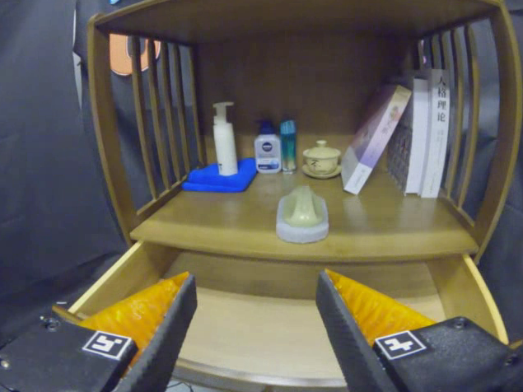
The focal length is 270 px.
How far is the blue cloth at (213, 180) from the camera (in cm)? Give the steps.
Physical size ~ 16.4 cm
Edge pixels: (183, 186), (256, 172)
Size in the image = sqrt((256 - 183)**2 + (186 - 172)**2) = 74 px
Depth = focal length * physical size / size in the image = 270 * 16.4 / 74 = 59.8 cm
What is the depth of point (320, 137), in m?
0.610
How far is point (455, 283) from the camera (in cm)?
26.9
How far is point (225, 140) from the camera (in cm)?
57.9
